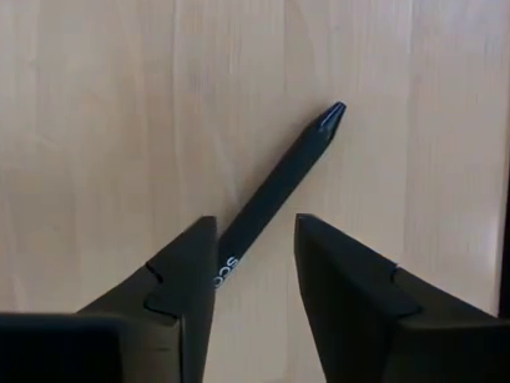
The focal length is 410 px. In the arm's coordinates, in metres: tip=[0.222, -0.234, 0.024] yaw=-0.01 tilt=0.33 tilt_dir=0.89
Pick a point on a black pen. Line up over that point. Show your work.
Black pen: pixel (284, 184)
Going straight down, the gripper lands at: (218, 210)
Gap right in the picture ≈ 0.022 m
Gap up in the picture ≈ 0.009 m
Picture right, in the arm's axes = (cos(yaw), sin(yaw)) = (cos(-0.01), sin(-0.01)) = (1.000, -0.010)
Picture up, in the arm's axes = (-sin(yaw), cos(yaw)) = (0.010, 1.000)
Move = gap right × picture right + gap up × picture up = 0.022 × (1.000, -0.010) + 0.009 × (0.010, 1.000) = (0.022, 0.009) m
New position = tip + move = (0.222, -0.234) + (0.022, 0.009) = (0.244, -0.225) m
Length of the move = √(0.022² + 0.009²) = 0.024 m
Lined up before the move (within 0.02 m)? 0.024 ≥ 0.02, so no
